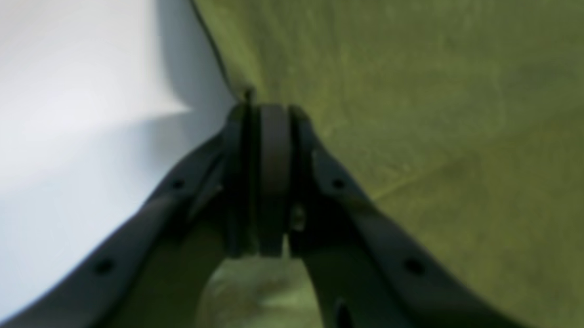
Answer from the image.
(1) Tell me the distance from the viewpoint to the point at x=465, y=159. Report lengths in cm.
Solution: 17.3 cm
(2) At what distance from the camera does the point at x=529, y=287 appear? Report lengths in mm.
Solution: 196 mm
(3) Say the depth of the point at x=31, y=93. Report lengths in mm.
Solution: 107 mm
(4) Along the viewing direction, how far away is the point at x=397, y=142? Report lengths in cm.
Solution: 16.1 cm
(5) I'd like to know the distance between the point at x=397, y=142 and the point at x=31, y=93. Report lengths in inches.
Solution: 5.5 in
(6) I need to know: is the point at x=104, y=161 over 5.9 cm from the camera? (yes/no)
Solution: yes
